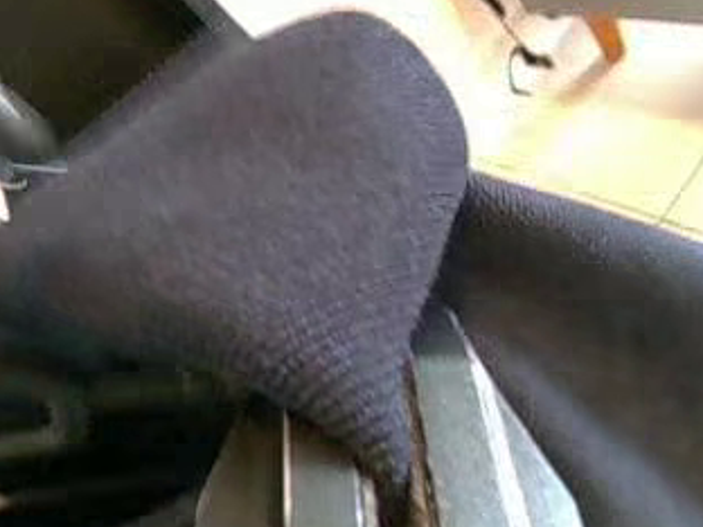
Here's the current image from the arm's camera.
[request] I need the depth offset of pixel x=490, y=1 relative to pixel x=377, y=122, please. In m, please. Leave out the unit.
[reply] 1.098
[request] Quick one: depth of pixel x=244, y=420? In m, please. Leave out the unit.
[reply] 0.076
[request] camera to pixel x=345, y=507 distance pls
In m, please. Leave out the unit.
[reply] 0.071
